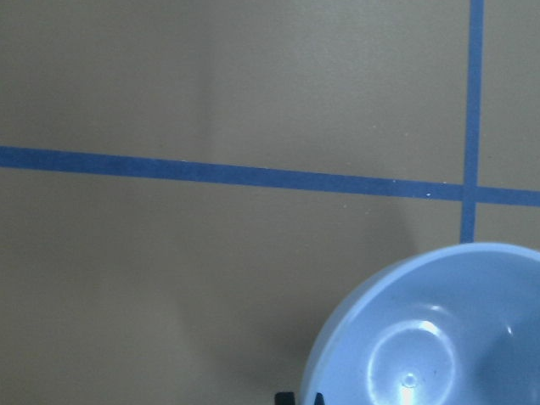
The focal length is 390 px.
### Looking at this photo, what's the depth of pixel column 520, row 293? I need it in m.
0.179 m

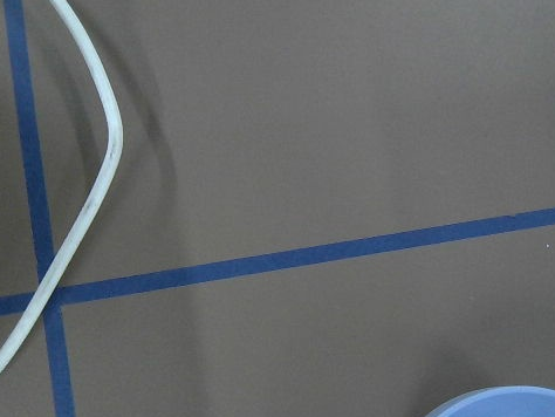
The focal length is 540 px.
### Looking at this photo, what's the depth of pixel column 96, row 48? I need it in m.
0.296 m

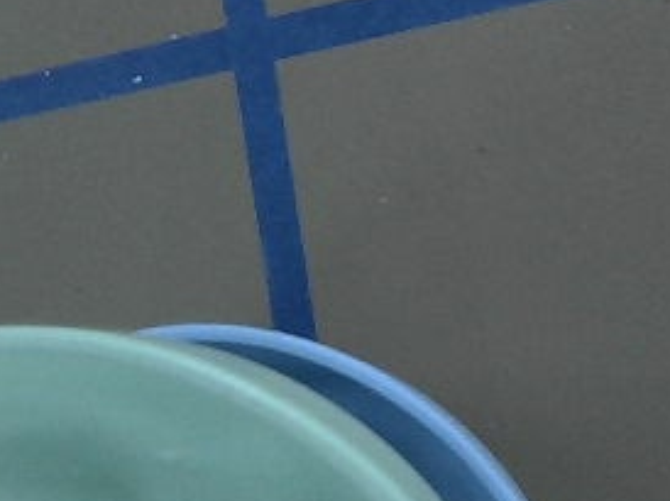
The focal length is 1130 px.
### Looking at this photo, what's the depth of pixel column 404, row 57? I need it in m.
0.247 m

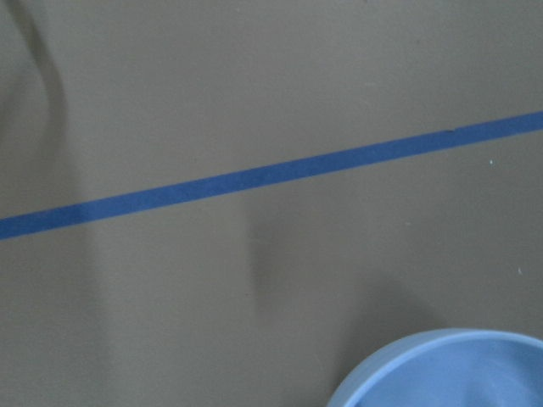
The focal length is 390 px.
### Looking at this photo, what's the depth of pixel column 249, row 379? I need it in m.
0.199 m

